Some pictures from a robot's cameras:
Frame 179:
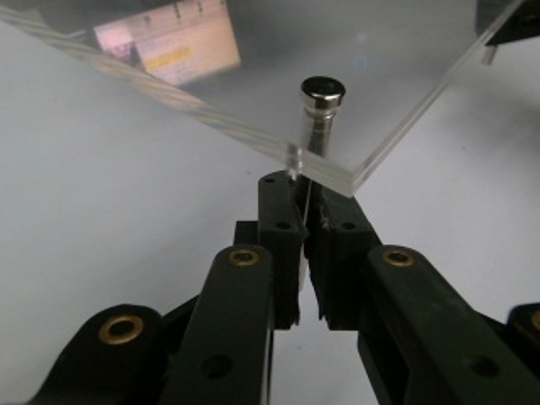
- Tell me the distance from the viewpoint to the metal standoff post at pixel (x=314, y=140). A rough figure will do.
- 9 centimetres.
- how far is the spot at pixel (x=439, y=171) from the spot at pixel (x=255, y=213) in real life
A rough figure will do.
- 12 centimetres.
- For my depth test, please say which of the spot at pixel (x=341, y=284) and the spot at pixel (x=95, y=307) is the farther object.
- The spot at pixel (x=95, y=307).
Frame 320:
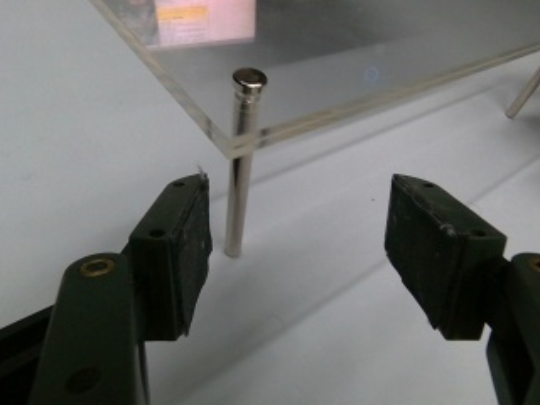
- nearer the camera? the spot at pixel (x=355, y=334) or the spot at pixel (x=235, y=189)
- The spot at pixel (x=235, y=189).
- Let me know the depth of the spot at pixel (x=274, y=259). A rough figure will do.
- 14 centimetres.
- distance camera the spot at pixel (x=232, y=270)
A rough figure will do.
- 13 centimetres.
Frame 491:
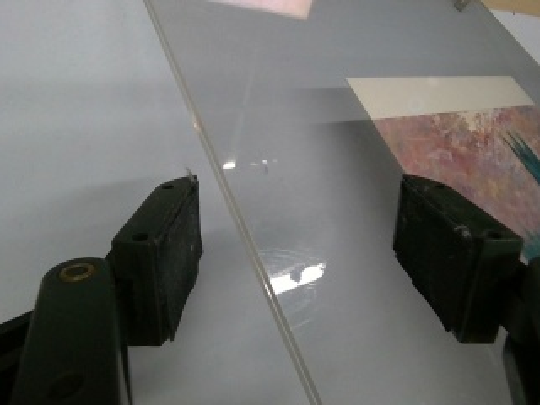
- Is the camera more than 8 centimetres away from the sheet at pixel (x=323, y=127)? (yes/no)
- Yes.
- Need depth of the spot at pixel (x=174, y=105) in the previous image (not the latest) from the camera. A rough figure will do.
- 17 centimetres.
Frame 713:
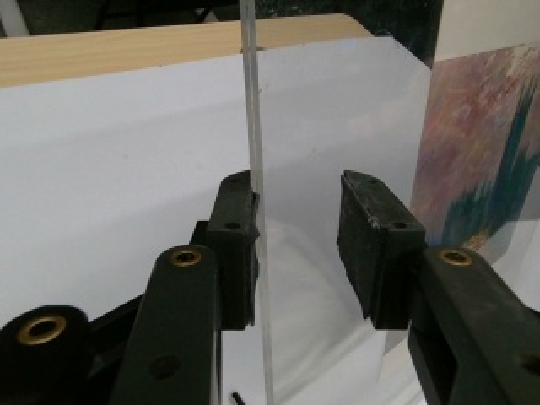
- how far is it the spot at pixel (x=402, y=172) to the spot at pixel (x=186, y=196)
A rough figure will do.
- 21 centimetres.
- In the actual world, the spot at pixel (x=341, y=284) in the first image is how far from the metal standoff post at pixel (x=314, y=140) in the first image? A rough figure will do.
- 4 centimetres.
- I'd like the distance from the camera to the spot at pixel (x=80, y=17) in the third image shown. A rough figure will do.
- 13 centimetres.
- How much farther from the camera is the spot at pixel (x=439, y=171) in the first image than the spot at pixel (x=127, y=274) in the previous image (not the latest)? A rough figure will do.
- 15 centimetres.
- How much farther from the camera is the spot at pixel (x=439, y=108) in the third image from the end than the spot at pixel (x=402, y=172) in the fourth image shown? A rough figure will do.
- 8 centimetres.
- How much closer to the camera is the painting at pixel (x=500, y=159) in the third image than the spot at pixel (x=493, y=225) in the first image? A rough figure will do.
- 5 centimetres.
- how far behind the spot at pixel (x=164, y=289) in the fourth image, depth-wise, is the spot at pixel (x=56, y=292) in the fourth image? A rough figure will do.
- 18 centimetres.
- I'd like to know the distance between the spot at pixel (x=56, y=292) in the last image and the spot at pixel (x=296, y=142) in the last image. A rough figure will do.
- 22 centimetres.
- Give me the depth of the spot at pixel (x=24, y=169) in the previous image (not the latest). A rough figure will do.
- 11 centimetres.
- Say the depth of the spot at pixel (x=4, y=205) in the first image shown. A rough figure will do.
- 14 centimetres.
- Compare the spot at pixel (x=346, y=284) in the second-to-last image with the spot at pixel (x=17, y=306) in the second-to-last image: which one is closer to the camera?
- The spot at pixel (x=17, y=306) in the second-to-last image.
